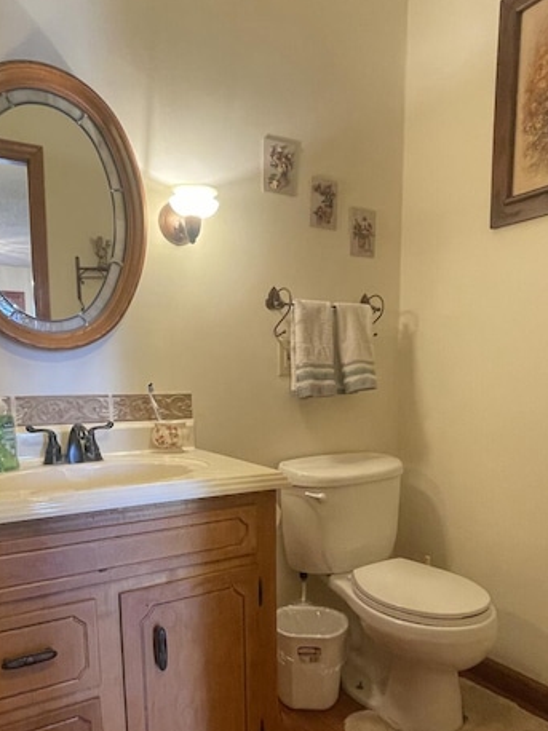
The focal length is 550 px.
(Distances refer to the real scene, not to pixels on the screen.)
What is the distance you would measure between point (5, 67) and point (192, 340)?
2.80ft

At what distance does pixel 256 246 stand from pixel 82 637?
53.6 inches

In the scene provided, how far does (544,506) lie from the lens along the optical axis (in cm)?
178

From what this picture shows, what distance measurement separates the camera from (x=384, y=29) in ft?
7.51

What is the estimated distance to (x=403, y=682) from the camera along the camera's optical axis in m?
1.60

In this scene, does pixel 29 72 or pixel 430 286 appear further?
pixel 430 286

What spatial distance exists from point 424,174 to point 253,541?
1.59m

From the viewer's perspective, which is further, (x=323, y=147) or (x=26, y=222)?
(x=323, y=147)

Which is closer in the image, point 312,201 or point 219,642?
point 219,642

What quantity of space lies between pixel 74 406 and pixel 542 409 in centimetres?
146

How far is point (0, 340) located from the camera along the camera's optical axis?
59.3 inches

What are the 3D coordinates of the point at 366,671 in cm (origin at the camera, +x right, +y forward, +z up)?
(33, 179, -108)

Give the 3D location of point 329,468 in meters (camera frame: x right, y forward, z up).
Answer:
(0.19, 1.86, -0.37)

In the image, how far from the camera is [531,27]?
193 centimetres

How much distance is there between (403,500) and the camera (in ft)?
7.44

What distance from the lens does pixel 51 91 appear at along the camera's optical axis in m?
1.64

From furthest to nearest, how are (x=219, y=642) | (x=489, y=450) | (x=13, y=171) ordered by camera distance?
1. (x=489, y=450)
2. (x=13, y=171)
3. (x=219, y=642)

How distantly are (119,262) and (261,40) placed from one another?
89 centimetres

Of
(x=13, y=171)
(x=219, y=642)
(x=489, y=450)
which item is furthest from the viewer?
(x=489, y=450)

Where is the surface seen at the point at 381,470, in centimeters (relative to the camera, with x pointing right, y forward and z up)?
(36, 188, -38)

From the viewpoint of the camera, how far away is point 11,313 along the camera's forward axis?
4.98ft

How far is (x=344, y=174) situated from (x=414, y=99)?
1.37 feet

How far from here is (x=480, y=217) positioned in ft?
6.75
